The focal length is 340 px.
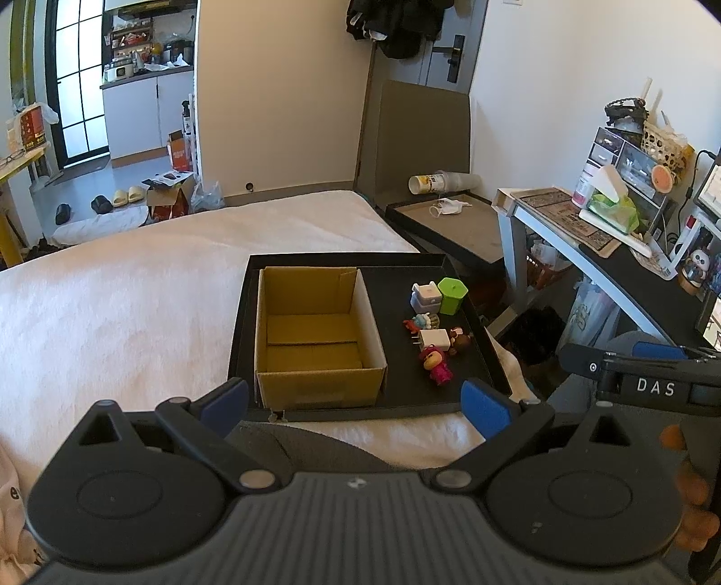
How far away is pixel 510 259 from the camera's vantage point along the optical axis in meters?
0.663

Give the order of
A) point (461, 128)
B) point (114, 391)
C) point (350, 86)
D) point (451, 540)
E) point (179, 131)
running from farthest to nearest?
1. point (179, 131)
2. point (350, 86)
3. point (461, 128)
4. point (114, 391)
5. point (451, 540)

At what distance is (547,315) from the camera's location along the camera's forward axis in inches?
36.24

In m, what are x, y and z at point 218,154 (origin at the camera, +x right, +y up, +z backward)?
(-0.709, 0.752, -1.508)

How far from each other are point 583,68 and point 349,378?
101.4 centimetres

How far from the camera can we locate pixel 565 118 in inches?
28.92

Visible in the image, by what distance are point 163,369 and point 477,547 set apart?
517mm

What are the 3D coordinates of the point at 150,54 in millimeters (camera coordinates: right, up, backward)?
(-1726, 2073, -1829)

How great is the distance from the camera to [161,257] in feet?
2.148

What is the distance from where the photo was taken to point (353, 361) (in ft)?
1.636

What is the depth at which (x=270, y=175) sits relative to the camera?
1.731 m

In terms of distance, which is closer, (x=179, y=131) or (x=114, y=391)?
(x=114, y=391)

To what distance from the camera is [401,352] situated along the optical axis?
1.754ft

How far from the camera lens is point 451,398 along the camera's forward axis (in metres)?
0.475

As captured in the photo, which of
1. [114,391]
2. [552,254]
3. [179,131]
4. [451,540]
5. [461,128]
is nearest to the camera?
[451,540]

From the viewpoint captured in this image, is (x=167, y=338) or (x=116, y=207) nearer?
(x=167, y=338)

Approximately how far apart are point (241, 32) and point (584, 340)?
1804 mm

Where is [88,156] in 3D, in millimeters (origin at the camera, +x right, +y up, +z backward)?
(-2603, 1398, -2249)

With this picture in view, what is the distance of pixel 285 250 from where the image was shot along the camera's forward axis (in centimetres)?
71.1

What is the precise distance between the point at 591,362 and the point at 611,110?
2.456 ft

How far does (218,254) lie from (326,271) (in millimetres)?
299

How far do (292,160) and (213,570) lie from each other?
1.915 m

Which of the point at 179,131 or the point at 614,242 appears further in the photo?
the point at 179,131
